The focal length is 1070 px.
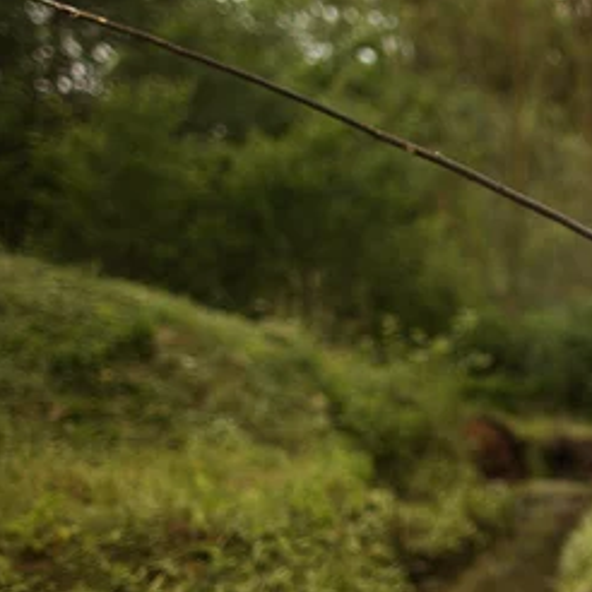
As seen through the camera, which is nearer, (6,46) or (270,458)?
(270,458)

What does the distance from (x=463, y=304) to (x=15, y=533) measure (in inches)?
476

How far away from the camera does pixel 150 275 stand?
12.2m

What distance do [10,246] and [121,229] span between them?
1114 mm

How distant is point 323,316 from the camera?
13.5 meters

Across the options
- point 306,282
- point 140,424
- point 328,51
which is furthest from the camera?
point 328,51

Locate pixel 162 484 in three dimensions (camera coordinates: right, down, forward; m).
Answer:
(-0.83, 1.20, 6.82)

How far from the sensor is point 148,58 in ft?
42.7

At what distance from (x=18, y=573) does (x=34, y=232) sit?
6.94 m

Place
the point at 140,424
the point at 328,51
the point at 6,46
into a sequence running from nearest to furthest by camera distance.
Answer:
the point at 140,424, the point at 6,46, the point at 328,51

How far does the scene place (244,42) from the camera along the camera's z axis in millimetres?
14577

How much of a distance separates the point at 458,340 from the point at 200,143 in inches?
206

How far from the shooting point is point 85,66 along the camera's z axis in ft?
39.9

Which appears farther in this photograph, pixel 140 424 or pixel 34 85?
pixel 34 85

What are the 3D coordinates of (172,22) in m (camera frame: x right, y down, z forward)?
(-1.35, -3.06, 12.73)

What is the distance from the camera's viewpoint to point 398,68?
19565 millimetres

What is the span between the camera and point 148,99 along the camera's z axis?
11685 mm

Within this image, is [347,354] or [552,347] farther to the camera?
[552,347]

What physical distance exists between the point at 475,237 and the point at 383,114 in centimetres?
298

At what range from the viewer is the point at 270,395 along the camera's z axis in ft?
32.5

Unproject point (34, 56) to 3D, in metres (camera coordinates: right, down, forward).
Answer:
(-2.65, -2.44, 11.81)

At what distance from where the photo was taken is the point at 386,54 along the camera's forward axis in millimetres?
19316

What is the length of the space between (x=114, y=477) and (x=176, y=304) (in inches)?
158
